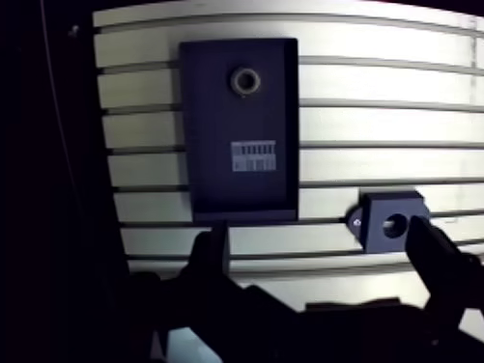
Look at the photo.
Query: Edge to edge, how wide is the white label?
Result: Around 36 mm.
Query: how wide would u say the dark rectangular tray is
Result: Around 128 mm.
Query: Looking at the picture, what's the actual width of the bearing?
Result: Around 32 mm.
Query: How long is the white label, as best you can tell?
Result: Around 51 mm.
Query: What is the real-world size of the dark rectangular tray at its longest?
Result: Around 210 mm.
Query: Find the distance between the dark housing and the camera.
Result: Around 436 mm.
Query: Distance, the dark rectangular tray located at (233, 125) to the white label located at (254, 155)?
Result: Around 43 mm.
